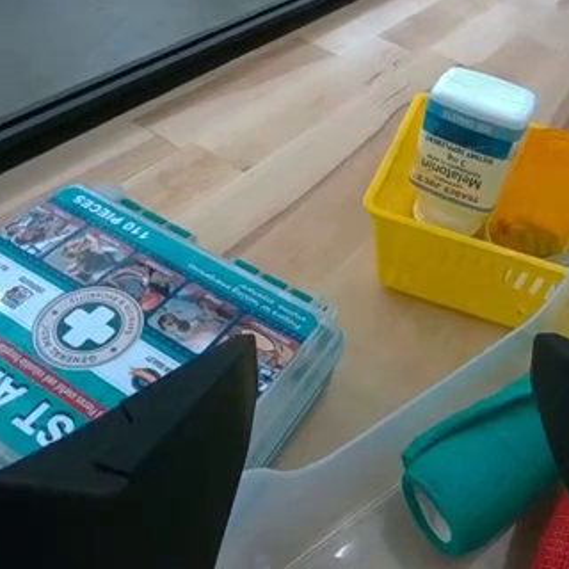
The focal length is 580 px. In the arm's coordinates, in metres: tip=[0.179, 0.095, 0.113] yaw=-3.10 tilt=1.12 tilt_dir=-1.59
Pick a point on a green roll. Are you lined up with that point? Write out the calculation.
Green roll: at (484, 452)
Where the gripper would land if lowered straight down: (337, 561)
Gap right in the image: about 0.049 m
Gap up in the image: about 0.029 m
Image right, in the arm's axes = (cos(yaw), sin(yaw)) = (cos(-3.10), sin(-3.10)) = (-0.999, -0.042)
Image up, in the arm's axes = (-sin(yaw), cos(yaw)) = (0.042, -0.999)
Move = gap right * image right + gap up * image up = 0.049 * (-0.999, -0.042) + 0.029 * (0.042, -0.999) = (-0.048, -0.031) m
New position = tip + move = (0.179, 0.095) + (-0.048, -0.031) = (0.131, 0.064) m
Length of the move = sqrt((-0.048)^2 + (-0.031)^2) = 0.057 m
Lined up (within 0.02 m)? 0.057 >= 0.02, so no
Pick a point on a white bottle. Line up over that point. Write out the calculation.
White bottle: at (470, 150)
Where the gripper would land if lowered straight down: (337, 561)
Gap right in the image: about 0.056 m
Gap up in the image: about 0.164 m
Image right, in the arm's axes = (cos(yaw), sin(yaw)) = (cos(-3.10), sin(-3.10)) = (-0.999, -0.042)
Image up, in the arm's axes = (-sin(yaw), cos(yaw)) = (0.042, -0.999)
Move = gap right * image right + gap up * image up = 0.056 * (-0.999, -0.042) + 0.164 * (0.042, -0.999) = (-0.049, -0.166) m
New position = tip + move = (0.179, 0.095) + (-0.049, -0.166) = (0.130, -0.071) m
Length of the move = sqrt((-0.049)^2 + (-0.166)^2) = 0.173 m
Already lined up (within 0.02 m)? 0.173 >= 0.02, so no
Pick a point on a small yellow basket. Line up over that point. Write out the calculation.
Small yellow basket: at (466, 274)
Where the gripper would land if lowered straight down: (337, 561)
Gap right in the image: about 0.055 m
Gap up in the image: about 0.113 m
Image right, in the arm's axes = (cos(yaw), sin(yaw)) = (cos(-3.10), sin(-3.10)) = (-0.999, -0.042)
Image up, in the arm's axes = (-sin(yaw), cos(yaw)) = (0.042, -0.999)
Move = gap right * image right + gap up * image up = 0.055 * (-0.999, -0.042) + 0.113 * (0.042, -0.999) = (-0.050, -0.115) m
New position = tip + move = (0.179, 0.095) + (-0.050, -0.115) = (0.129, -0.020) m
Length of the move = sqrt((-0.050)^2 + (-0.115)^2) = 0.125 m
Already lined up (within 0.02 m)? 0.125 >= 0.02, so no
